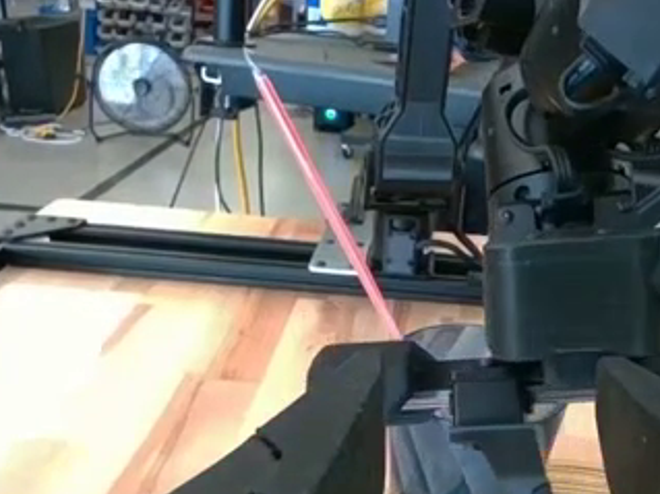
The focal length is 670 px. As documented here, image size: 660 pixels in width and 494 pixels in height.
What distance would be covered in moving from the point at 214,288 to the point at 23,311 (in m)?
0.151

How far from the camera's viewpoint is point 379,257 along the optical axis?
0.621 metres

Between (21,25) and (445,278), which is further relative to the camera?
(21,25)

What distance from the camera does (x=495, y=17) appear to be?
24.8 cm

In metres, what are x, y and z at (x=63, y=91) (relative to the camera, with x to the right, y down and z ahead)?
(-1.504, -0.888, 4.157)

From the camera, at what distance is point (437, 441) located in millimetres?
284

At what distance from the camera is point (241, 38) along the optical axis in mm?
1020

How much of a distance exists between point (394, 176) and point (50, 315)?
302 millimetres

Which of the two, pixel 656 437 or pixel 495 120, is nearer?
pixel 656 437

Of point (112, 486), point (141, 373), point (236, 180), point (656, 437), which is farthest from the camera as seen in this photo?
point (236, 180)

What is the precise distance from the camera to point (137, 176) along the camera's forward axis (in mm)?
3473

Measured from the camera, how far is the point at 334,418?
0.262 feet

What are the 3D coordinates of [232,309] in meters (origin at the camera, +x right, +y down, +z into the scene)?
(-0.081, 0.054, 0.602)

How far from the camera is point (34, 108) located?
412.0 cm

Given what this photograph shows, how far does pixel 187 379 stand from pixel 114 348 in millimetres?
73

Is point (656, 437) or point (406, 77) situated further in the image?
point (406, 77)

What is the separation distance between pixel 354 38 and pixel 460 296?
0.704 metres

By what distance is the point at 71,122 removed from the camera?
13.536 ft

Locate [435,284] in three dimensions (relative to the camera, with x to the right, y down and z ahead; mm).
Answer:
(99, 35, 616)

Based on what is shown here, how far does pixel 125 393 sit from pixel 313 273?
20.6cm

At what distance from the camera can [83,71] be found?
4.280 m

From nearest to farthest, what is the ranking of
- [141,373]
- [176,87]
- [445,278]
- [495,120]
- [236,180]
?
[495,120] < [141,373] < [445,278] < [236,180] < [176,87]

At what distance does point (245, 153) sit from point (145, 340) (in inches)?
33.23
